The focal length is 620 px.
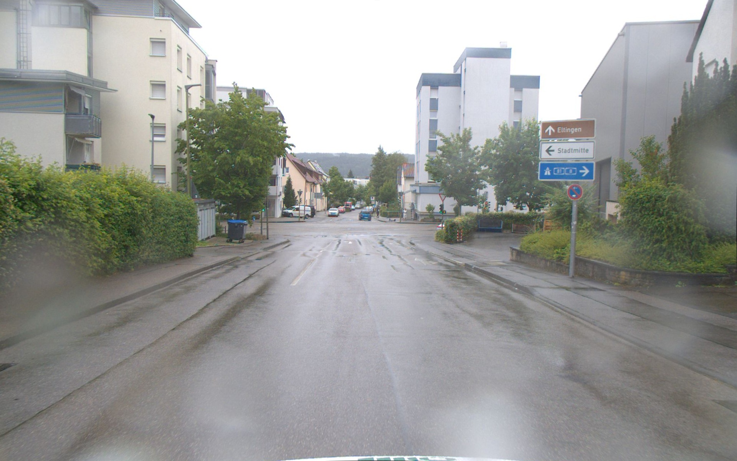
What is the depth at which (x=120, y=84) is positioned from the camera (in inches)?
1644

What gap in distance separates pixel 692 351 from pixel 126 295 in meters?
9.53

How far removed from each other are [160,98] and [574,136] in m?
32.9

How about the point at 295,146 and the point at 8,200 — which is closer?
the point at 8,200

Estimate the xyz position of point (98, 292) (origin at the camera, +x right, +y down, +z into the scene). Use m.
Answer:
(-5.35, 1.22, 12.02)

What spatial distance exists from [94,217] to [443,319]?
8267mm

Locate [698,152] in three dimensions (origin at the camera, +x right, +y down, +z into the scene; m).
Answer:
(8.24, -1.80, 15.77)

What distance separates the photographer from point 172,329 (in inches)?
343

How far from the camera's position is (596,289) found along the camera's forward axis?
13719 mm

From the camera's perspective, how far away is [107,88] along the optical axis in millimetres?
41697

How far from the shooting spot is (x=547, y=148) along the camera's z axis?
56.3ft

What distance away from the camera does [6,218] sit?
418 inches

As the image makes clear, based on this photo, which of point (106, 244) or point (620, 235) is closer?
point (106, 244)

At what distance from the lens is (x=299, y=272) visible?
18.2m

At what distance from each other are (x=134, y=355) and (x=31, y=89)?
33.0 m

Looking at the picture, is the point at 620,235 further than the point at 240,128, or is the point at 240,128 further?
the point at 240,128

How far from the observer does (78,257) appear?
42.8 ft

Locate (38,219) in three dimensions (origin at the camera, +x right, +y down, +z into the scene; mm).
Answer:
(-6376, -123, 11765)

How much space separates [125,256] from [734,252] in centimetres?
1489

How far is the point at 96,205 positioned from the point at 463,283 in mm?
9600

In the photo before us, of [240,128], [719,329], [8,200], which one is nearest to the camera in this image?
[719,329]

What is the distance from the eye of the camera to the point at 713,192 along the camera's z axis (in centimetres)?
1553

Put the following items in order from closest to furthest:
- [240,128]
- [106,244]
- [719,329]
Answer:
[719,329]
[106,244]
[240,128]
